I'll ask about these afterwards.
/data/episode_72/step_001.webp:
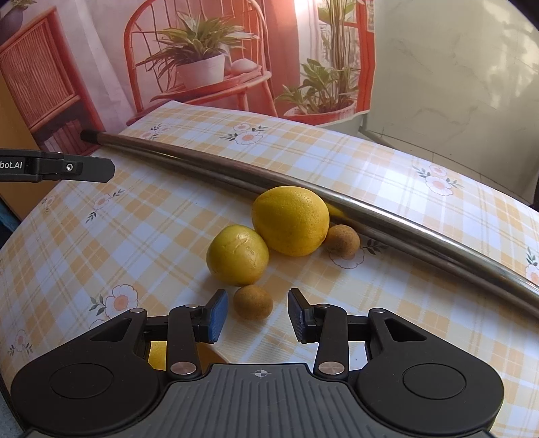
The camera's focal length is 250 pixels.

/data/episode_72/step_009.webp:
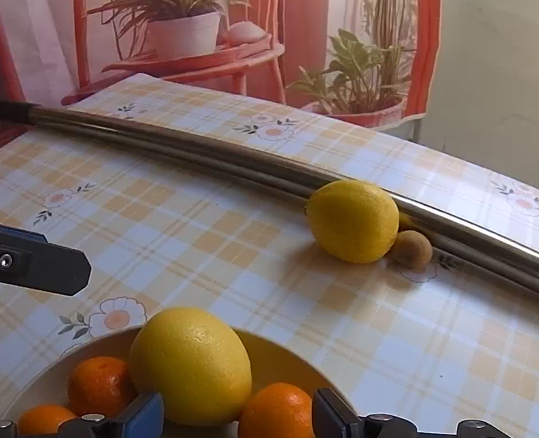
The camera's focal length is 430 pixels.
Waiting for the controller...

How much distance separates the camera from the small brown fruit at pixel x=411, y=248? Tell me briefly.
11.0 inches from the camera.
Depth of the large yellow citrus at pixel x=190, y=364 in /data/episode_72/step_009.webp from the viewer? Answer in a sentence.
I'd say 6.9 inches.
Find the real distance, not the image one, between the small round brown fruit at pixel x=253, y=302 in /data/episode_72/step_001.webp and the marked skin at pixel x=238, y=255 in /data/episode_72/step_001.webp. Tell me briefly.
Approximately 1.3 inches.
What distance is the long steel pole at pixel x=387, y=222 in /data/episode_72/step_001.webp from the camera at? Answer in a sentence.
It's 7.4 inches away.
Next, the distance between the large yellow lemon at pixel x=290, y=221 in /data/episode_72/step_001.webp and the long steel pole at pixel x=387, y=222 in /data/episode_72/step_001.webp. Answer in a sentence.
That's roughly 3.3 inches.
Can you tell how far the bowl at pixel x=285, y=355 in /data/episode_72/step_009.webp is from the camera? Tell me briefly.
Somewhere near 8.1 inches.
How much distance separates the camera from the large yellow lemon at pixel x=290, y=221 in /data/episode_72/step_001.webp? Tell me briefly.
7.0 inches, roughly.
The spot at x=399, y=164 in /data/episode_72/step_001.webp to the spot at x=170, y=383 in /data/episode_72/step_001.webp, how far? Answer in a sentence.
The distance is about 12.7 inches.
